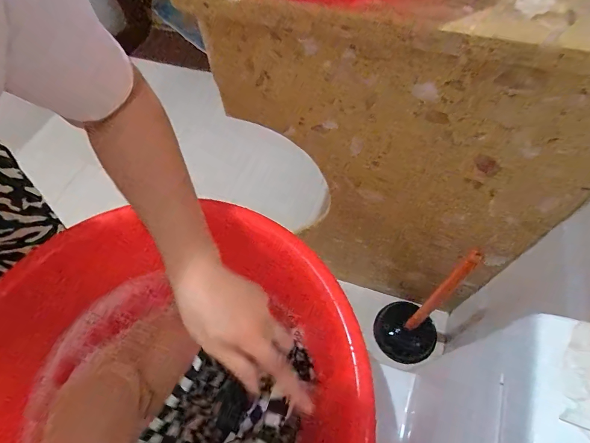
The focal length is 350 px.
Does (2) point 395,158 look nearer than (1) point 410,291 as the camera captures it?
Yes

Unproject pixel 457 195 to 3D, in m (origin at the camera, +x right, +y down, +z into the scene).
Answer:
(0.265, -0.043, 0.572)

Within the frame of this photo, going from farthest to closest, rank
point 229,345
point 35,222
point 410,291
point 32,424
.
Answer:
point 410,291 > point 35,222 > point 32,424 > point 229,345

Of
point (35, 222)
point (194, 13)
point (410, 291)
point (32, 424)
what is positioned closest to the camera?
point (194, 13)

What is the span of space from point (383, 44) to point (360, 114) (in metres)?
0.129

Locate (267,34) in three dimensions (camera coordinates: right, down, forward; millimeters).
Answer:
(-34, -228, 427)

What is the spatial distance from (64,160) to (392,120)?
50.5 centimetres

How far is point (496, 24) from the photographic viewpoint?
335mm

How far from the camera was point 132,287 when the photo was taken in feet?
1.900

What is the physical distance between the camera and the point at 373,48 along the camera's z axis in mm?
391

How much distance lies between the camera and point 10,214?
51.3cm

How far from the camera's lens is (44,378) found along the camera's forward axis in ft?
1.696

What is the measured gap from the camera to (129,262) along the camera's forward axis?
581 millimetres

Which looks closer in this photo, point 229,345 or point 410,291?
point 229,345

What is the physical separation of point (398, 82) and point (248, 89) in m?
0.221

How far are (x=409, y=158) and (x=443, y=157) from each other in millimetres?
49

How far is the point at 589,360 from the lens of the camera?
0.247m

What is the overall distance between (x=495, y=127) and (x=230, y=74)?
1.201 feet

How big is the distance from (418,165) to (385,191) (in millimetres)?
88

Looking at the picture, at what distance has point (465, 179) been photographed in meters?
0.537

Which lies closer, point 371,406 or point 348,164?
point 371,406

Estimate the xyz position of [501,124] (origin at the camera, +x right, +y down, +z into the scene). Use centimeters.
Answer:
(25.5, -12.0, 43.4)

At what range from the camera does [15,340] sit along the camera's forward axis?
524 mm
